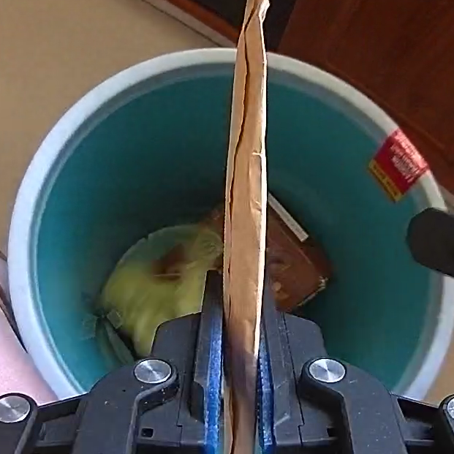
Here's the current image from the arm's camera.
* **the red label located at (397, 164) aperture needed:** 30 mm
